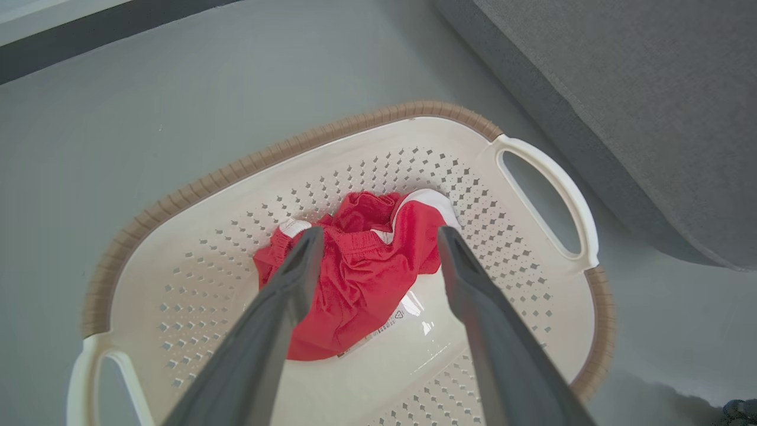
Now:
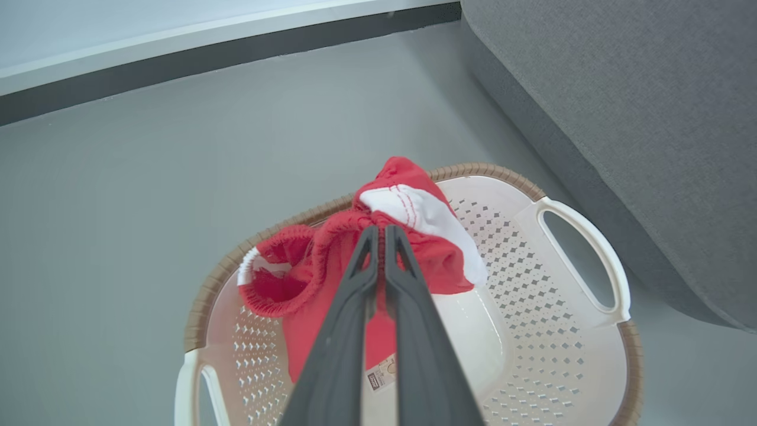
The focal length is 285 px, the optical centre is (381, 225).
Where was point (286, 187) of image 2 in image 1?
[232, 154]
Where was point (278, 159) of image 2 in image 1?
[222, 124]
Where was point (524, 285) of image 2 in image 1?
[490, 237]
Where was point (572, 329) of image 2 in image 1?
[540, 280]
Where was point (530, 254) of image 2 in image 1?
[493, 203]
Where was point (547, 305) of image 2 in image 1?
[514, 256]
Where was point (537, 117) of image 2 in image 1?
[504, 49]
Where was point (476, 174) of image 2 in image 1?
[422, 115]
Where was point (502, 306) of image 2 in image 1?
hidden
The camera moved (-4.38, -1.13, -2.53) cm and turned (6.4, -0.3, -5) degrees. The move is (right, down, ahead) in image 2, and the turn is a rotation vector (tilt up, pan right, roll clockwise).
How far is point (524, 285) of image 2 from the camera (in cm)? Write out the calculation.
Same point in image 1: (490, 237)
Lens distortion: small
Corrected for the turn = (490, 237) rotated by (-6.4, 0.3, 5) degrees = (490, 279)
Shift in x = 490 - 524 = -34 px
Pixels from centre = 490 - 381 = 109 px
Depth = (focal length * move right - pixels from centre * move ahead) / shift = (285 * (-4.38) - 109 * (-2.53)) / (-34) = (-1248.3 - (-275.77)) / (-34) = -972.53 / (-34) = 28.6 cm
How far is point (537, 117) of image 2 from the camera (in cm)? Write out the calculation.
Same point in image 1: (504, 49)
Lens distortion: small
Corrected for the turn = (504, 49) rotated by (-6.4, 0.3, 5) degrees = (511, 100)
Shift in x = 511 - 537 = -26 px
Pixels from centre = 511 - 381 = 130 px
Depth = (focal length * move right - pixels from centre * move ahead) / shift = (285 * (-4.38) - 130 * (-2.53)) / (-26) = (-1248.3 - (-328.9)) / (-26) = -919.4 / (-26) = 35.4 cm
